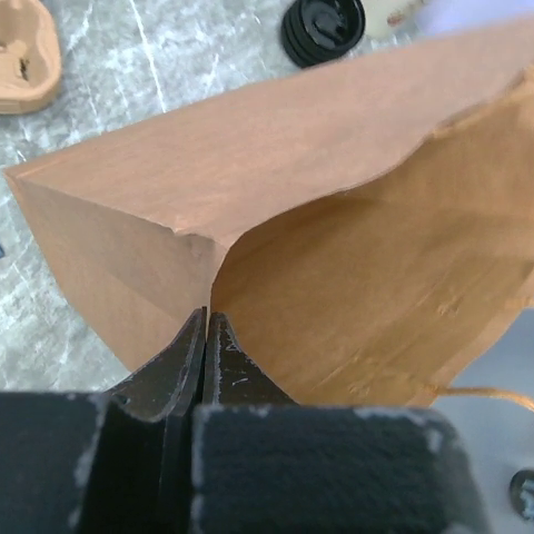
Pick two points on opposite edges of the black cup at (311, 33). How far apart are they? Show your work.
Real size: about 9.9 cm
Endpoints: (280, 33), (363, 33)
Apparent size = 363 - 280 = 83 px
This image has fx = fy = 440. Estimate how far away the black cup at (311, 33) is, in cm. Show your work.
Depth = focal length * real size / apparent size = 440 * 9.9 / 83 = 52.5 cm
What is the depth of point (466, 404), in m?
0.56
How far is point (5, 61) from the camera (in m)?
0.39
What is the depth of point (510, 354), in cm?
61.1
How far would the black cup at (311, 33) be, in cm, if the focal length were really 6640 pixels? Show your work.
Depth = focal length * real size / apparent size = 6640 * 9.9 / 83 = 792.0 cm
